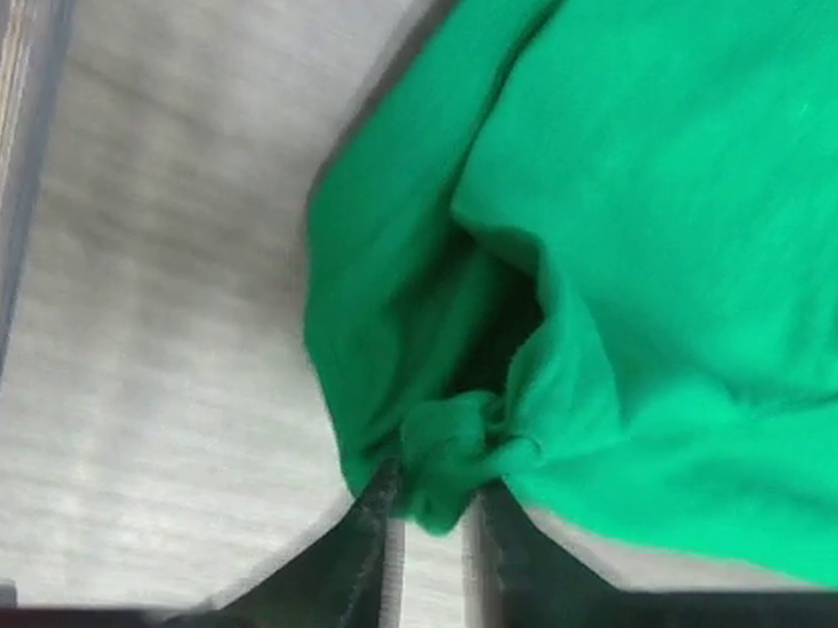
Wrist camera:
Input: Still short of the green t-shirt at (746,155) after the jaws advance 0.042 m straight ahead? Return a boolean.
Output: true
Input: Right or left: which way to slide the gripper toward the green t-shirt?
Output: right
